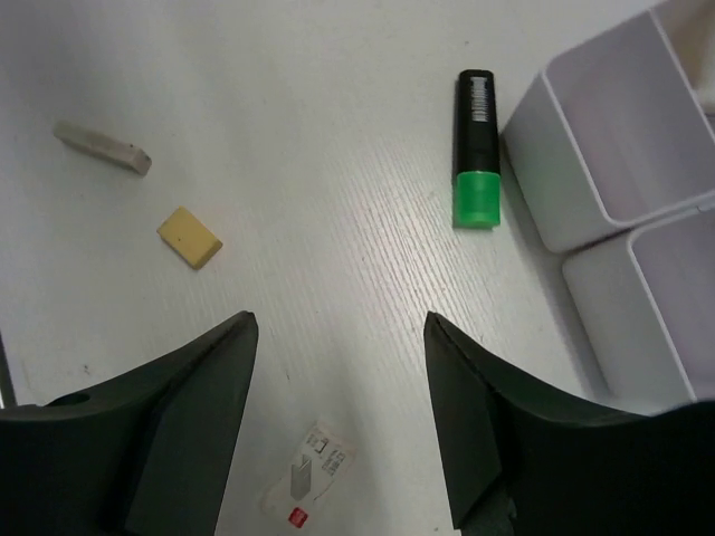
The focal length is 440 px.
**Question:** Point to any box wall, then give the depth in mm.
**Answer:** column 558, row 169, 233 millimeters

